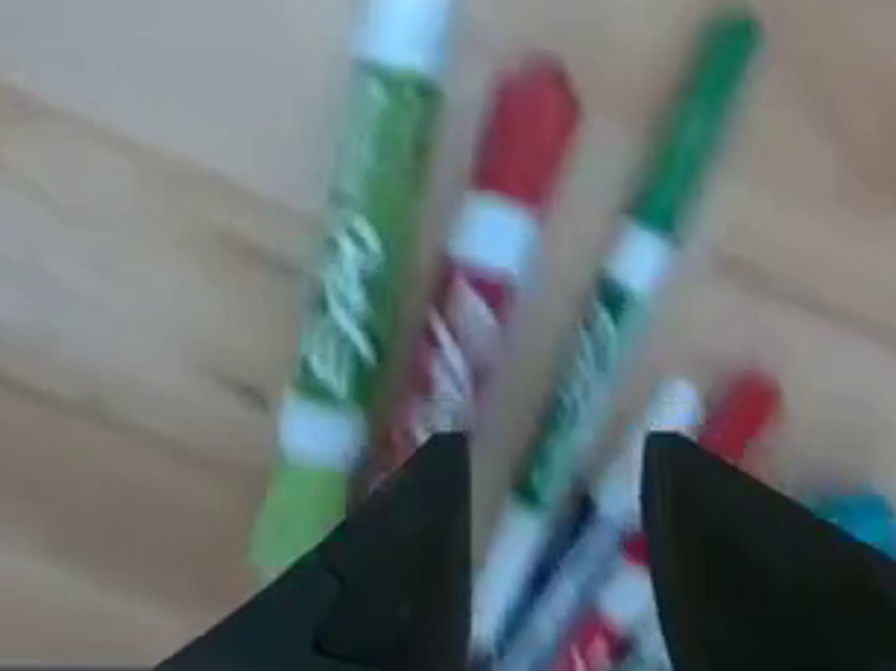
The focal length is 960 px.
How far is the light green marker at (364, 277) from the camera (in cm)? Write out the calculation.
Actual span ≈ 1.6 cm
Edge pixels: (320, 268), (403, 285)
Span in the image = √((403 - 320)² + (285 - 268)²) = 85 px
Distance = focal length × actual span / span in the image = 960 × 1.6 / 85 = 18.1 cm
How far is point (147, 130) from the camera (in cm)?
18.9
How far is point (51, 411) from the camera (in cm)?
19.3
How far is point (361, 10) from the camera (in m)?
0.190
